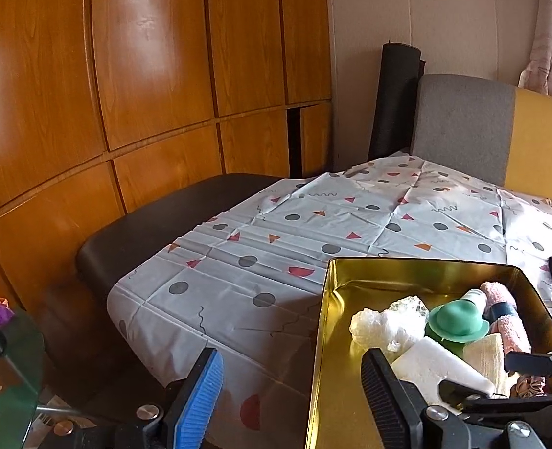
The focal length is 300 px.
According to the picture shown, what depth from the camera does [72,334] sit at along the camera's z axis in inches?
26.46

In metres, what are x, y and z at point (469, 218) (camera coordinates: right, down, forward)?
(0.406, -0.028, 0.544)

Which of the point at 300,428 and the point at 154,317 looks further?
the point at 154,317

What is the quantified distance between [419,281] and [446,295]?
0.04m

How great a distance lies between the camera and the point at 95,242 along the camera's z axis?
0.62 meters

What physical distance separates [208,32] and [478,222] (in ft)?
3.08

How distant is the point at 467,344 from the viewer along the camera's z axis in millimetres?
249

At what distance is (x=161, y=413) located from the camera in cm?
7.1

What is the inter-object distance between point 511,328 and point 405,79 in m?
1.14

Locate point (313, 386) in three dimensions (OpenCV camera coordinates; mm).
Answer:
(29, 126, 210)

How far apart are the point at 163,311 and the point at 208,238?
7.84 inches

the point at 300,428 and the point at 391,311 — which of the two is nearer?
the point at 300,428

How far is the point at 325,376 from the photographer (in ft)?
0.89

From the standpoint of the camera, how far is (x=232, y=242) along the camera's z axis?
1.752ft

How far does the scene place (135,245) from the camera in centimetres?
57.6

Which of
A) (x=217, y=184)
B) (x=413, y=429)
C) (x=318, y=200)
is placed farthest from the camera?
(x=217, y=184)

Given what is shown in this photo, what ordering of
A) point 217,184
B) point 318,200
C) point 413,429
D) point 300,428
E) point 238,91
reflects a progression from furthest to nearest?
1. point 238,91
2. point 217,184
3. point 318,200
4. point 300,428
5. point 413,429

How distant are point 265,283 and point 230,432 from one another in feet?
0.72

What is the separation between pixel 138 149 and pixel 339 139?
1.10 meters

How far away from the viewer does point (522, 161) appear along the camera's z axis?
768 mm

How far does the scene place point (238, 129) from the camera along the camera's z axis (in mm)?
1047

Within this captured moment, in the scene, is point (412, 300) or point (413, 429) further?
point (412, 300)

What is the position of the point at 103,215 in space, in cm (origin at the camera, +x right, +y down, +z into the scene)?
(-46.3, -4.1, 71.7)
